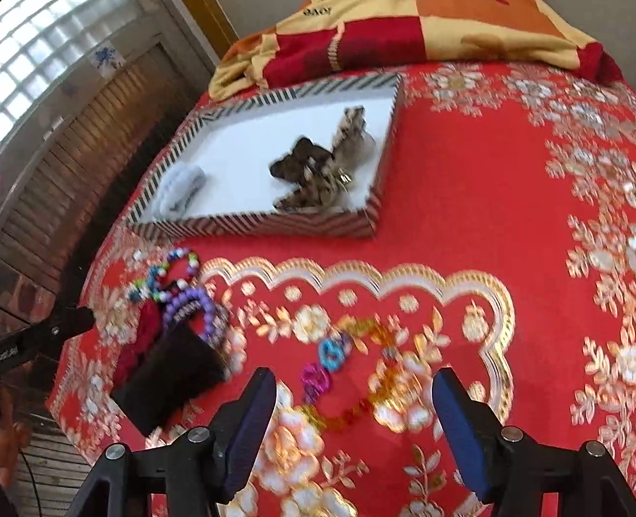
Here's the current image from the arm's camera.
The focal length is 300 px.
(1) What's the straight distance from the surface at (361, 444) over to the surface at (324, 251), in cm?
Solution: About 14.9 cm apart.
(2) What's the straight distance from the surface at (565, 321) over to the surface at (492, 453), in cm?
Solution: About 14.8 cm apart.
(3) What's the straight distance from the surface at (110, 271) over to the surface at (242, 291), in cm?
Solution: About 28.1 cm apart.
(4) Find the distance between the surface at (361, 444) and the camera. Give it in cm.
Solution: That's 16.0 cm.
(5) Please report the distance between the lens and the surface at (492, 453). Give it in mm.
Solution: Maybe 58 mm.
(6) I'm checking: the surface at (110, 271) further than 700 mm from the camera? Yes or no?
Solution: No.
